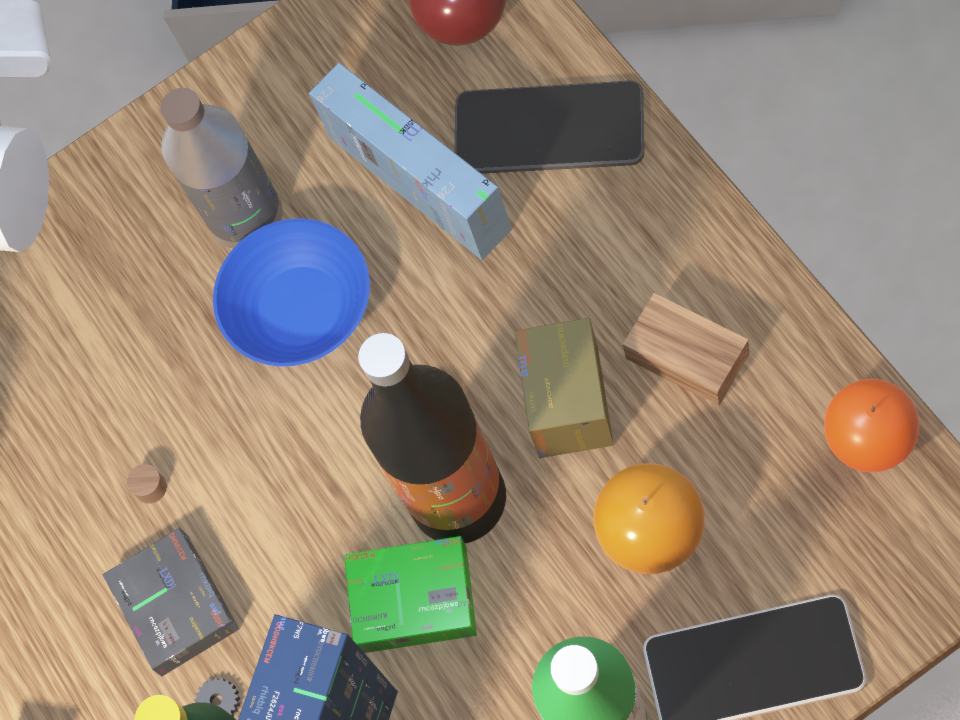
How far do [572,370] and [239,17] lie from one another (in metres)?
1.297

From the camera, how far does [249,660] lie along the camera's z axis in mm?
1565

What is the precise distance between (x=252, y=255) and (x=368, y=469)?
8.07 inches

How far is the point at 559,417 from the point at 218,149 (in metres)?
0.329

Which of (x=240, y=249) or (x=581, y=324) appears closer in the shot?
(x=581, y=324)

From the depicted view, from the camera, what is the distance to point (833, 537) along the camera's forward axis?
1.531 metres

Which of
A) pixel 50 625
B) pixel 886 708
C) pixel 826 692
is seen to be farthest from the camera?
pixel 886 708

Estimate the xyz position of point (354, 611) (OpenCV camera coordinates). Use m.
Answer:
(-0.094, 0.188, 1.537)

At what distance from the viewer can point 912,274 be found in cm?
255.5

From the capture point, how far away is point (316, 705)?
135.8 cm

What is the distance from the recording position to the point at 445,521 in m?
1.517

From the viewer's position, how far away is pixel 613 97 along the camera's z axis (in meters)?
1.684

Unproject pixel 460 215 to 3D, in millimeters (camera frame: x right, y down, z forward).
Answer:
(-15, -112, 1590)

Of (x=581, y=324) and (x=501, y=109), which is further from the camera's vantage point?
(x=501, y=109)

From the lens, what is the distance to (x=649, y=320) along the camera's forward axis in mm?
1583

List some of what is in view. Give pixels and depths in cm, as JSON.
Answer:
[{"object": "bowl", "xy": [291, 292], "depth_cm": 166.8}, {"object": "phone", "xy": [756, 662], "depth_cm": 149.7}]

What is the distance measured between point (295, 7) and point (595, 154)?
30.6cm

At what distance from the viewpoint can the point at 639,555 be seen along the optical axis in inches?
58.54
